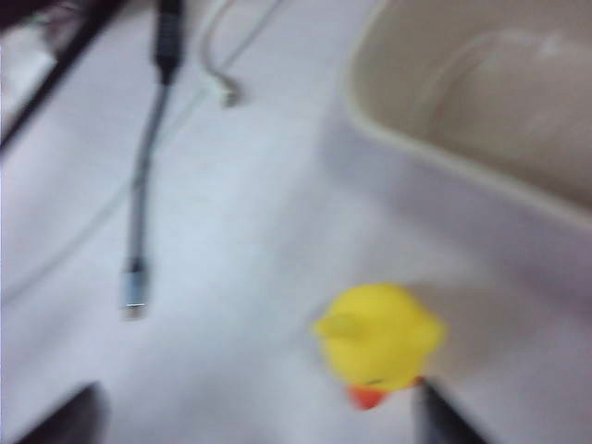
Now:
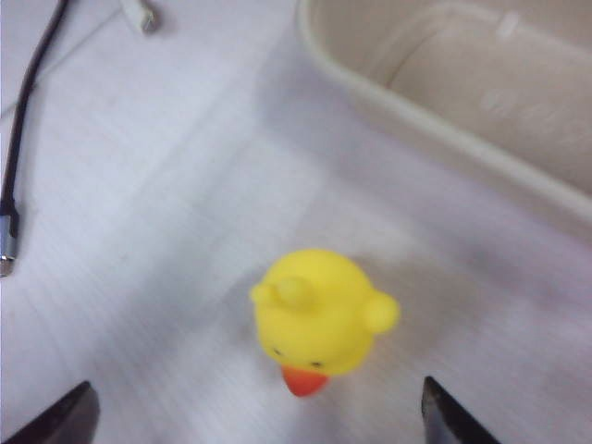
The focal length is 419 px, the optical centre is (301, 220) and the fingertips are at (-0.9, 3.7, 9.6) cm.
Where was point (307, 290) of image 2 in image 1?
[356, 324]
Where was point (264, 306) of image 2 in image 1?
[324, 338]
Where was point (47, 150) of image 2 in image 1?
[163, 214]
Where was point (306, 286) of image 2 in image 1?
[355, 321]
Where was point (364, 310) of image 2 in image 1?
[410, 336]
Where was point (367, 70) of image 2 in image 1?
[410, 115]
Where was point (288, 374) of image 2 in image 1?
[348, 390]
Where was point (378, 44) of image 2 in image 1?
[423, 83]
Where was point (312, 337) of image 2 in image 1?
[364, 360]
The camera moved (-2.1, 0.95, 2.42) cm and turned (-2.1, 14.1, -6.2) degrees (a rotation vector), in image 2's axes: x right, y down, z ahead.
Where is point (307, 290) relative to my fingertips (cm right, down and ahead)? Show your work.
Match in image 1: (356, 324)
Lens distortion: small
Corrected for the turn = (356, 324) rotated by (2.1, -14.1, 6.2) degrees = (242, 308)
Parallax in x = 242 − 307 = -65 px
Pixels from centre = 242 − 301 = -59 px
Depth = (focal length × move right − pixels from centre × move ahead) / parallax = (419 × (-2.1) − (-59) × 2.42) / (-65) = (-879.9 − (-142.78)) / (-65) = -737.12 / (-65) = 11.3 cm
Right of the camera = (x − centre x) × depth / focal length = (307 − 301) × 11.3 / 419 = 0.2 cm
Down from the camera = (y − centre y) × depth / focal length = (290 − 220) × 11.3 / 419 = 1.9 cm
Offset = (right, down, depth) − fingertips = (0.2, 1.9, 11.3) − (-0.9, 3.7, 9.6) = (1.1, -1.8, 1.7) cm
Between the fingers? no
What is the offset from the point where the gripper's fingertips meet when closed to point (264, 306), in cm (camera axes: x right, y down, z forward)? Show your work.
Match in image 1: (324, 338)
Lens distortion: small
Corrected for the turn = (324, 338) rotated by (2.1, -14.1, 6.2) degrees = (208, 320)
Parallax in x = 208 − 264 = -56 px
Pixels from centre = 208 − 301 = -93 px
Depth = (focal length × move right − pixels from centre × move ahead) / parallax = (419 × (-2.1) − (-93) × 2.42) / (-56) = (-879.9 − (-225.06)) / (-56) = -654.84 / (-56) = 11.7 cm
Right of the camera = (x − centre x) × depth / focal length = (264 − 301) × 11.7 / 419 = -1.0 cm
Down from the camera = (y − centre y) × depth / focal length = (306 − 220) × 11.7 / 419 = 2.4 cm
Offset = (right, down, depth) − fingertips = (-1.0, 2.4, 11.7) − (-0.9, 3.7, 9.6) = (-0.1, -1.3, 2.1) cm
Between the fingers? no
